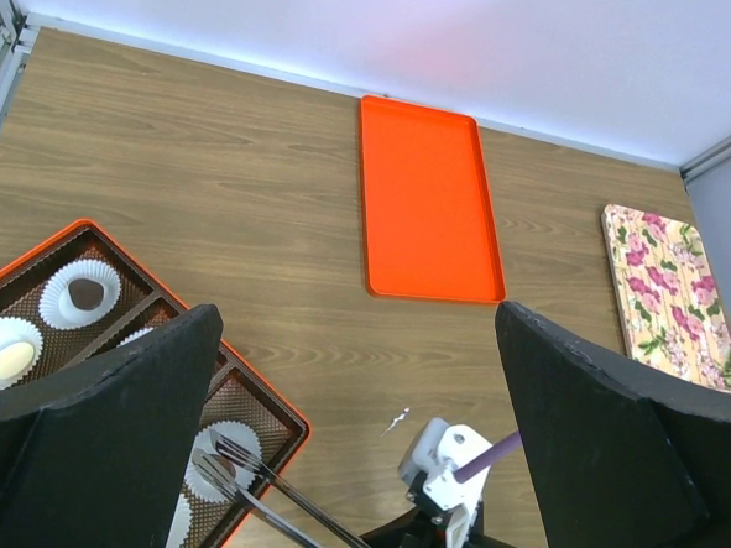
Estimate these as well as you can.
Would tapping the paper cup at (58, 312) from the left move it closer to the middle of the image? Yes
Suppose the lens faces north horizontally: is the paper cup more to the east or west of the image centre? West
